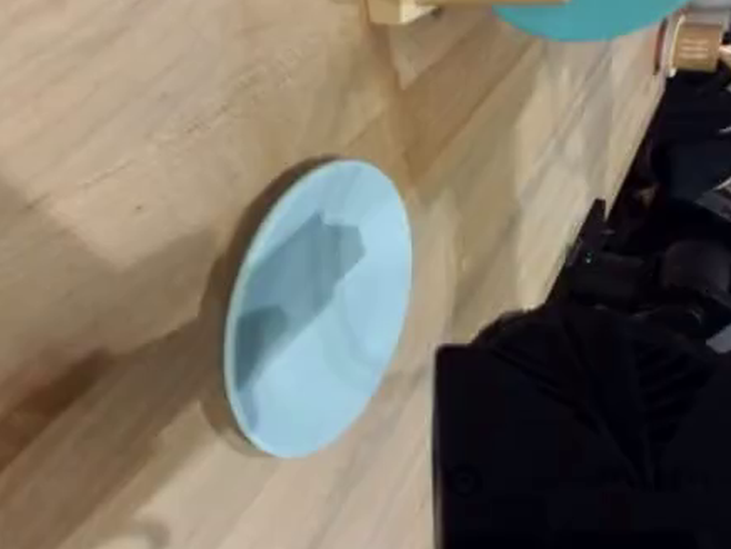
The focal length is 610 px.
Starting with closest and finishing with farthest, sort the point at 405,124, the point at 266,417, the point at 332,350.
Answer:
the point at 266,417, the point at 332,350, the point at 405,124

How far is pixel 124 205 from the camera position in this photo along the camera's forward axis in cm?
16.0

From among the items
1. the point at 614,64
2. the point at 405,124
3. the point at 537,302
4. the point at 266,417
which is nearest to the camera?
the point at 266,417

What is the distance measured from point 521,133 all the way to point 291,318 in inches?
9.68

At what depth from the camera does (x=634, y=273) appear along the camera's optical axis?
56.0 cm

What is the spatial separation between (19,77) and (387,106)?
147 mm

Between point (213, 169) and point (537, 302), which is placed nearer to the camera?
point (213, 169)

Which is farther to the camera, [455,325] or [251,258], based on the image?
[455,325]

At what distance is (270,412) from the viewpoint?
220 millimetres

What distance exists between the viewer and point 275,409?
222mm

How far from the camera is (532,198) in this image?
1.476 feet

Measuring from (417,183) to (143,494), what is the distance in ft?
0.573

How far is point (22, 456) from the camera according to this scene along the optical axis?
0.153 metres

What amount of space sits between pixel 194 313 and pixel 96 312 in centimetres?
3.3

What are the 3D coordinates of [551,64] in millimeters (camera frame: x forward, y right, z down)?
(420, 131, -148)

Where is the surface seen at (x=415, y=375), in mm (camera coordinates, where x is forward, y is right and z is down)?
(335, 28, 56)

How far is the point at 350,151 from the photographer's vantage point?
23.7 cm

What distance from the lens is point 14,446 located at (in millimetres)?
151

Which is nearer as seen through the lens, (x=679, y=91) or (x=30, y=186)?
(x=30, y=186)

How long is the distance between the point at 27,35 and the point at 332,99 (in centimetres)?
10.7

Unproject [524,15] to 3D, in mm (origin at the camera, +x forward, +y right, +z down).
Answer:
(239, 64, -103)

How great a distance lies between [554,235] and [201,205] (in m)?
0.404

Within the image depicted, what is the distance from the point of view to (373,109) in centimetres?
24.5
